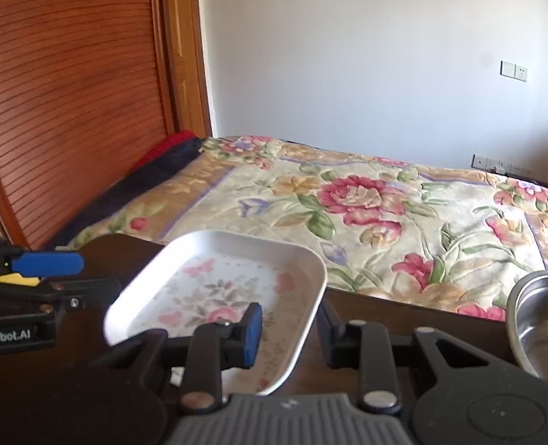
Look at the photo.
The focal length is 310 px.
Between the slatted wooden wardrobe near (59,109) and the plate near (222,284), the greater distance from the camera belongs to the slatted wooden wardrobe.
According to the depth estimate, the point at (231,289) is 0.247 m from the camera.
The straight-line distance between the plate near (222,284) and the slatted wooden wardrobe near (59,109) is 0.754 m.
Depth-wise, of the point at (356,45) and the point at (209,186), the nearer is the point at (209,186).
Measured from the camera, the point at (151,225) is 0.733 m away.
